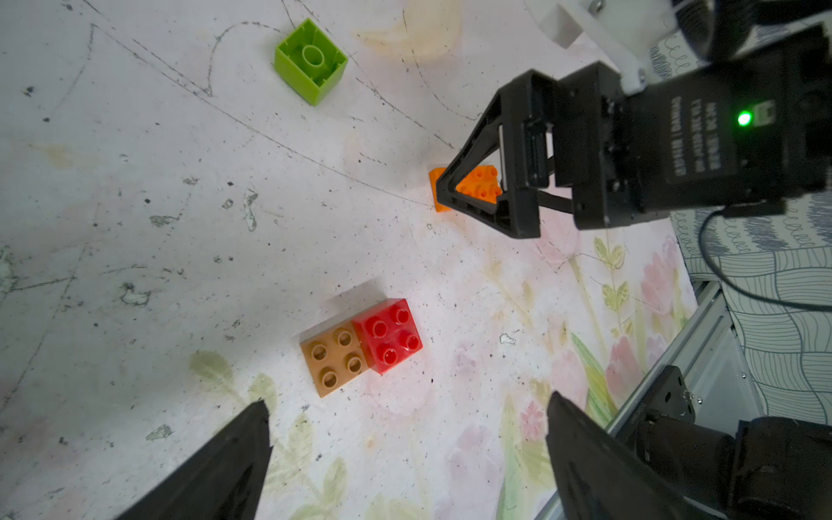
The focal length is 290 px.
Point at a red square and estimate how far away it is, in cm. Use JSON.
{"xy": [385, 327], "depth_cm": 16.9}
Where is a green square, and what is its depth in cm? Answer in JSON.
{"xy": [310, 63], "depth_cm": 17.9}
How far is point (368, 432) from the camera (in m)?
0.189
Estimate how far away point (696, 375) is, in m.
0.394
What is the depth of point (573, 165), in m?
0.128
